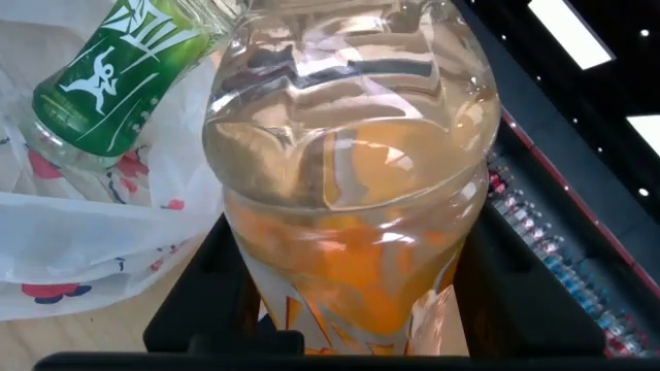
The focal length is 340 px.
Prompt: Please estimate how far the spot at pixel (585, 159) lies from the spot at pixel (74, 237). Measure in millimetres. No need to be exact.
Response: 2197

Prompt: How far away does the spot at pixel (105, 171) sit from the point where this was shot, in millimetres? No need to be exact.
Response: 278

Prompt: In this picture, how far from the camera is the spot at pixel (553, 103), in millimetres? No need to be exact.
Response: 1824

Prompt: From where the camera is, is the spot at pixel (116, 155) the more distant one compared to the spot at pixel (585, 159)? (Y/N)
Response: N.

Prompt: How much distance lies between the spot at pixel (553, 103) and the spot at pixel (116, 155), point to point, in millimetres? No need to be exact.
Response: 2119

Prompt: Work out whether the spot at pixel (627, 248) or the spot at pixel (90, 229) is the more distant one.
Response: spot at pixel (627, 248)

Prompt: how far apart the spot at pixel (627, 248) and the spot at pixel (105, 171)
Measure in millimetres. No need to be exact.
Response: 2312

